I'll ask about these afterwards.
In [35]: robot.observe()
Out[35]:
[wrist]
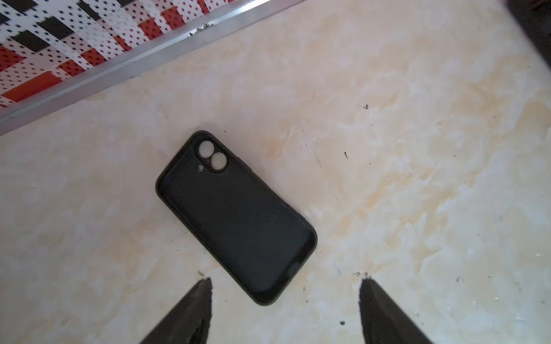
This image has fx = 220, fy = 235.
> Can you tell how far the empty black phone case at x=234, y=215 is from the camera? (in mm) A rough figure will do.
207 millimeters
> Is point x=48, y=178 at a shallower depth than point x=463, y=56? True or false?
false
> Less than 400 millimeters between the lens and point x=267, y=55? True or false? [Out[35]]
true
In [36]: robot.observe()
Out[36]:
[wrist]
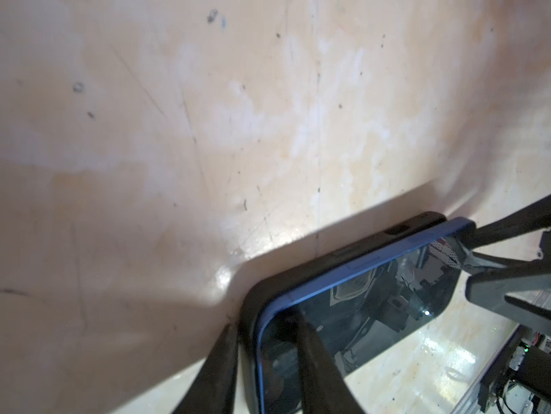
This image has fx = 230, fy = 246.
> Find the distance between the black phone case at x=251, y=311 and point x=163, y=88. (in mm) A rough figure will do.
79 millimeters
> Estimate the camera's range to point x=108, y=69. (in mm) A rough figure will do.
58 millimeters
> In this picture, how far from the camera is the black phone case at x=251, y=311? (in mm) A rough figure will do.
92 millimeters
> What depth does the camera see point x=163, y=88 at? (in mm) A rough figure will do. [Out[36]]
65 millimeters
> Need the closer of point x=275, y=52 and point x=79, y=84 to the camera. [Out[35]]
point x=275, y=52
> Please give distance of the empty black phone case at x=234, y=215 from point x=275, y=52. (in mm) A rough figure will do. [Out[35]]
162 millimeters
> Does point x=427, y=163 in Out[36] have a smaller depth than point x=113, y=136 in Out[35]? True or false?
true
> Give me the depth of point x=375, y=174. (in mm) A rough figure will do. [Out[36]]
121 millimeters
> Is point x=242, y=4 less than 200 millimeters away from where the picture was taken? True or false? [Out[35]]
false
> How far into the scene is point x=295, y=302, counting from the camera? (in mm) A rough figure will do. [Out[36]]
93 millimeters
